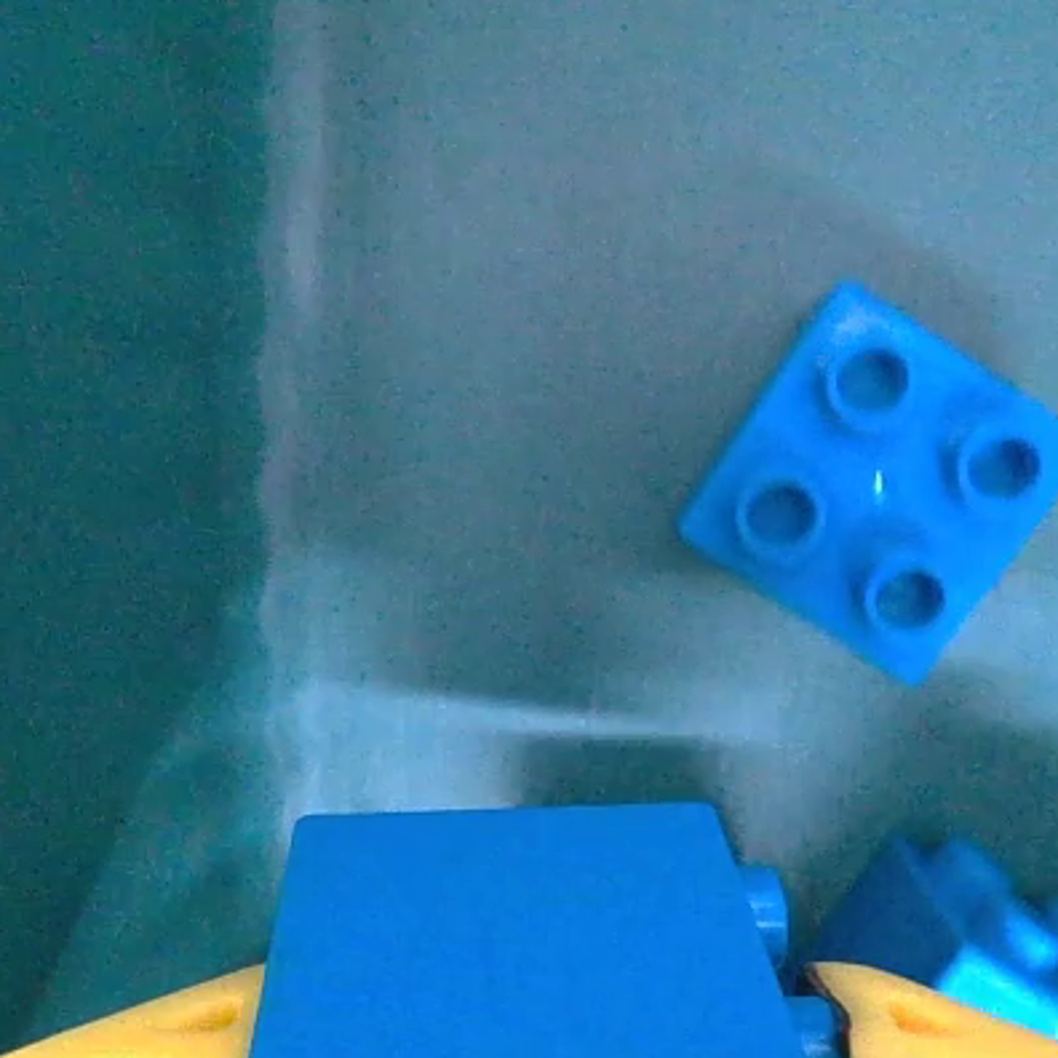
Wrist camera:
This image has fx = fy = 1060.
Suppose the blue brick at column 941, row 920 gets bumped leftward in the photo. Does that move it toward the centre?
yes

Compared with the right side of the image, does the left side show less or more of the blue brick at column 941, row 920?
less

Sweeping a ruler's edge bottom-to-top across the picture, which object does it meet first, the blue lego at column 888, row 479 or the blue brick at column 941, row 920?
the blue brick

